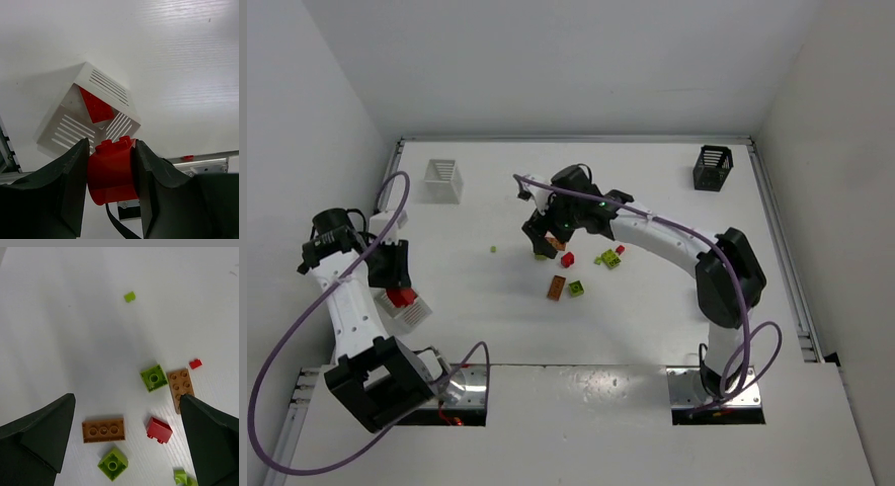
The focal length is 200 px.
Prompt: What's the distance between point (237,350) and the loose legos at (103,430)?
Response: Roughly 23.8 cm.

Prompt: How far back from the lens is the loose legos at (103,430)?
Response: Roughly 29.8 cm.

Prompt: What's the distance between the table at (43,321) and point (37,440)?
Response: Roughly 26.8 cm.

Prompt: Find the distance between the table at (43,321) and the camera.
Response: Roughly 32.1 cm.

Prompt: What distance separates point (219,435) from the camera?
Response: Roughly 8.2 cm.

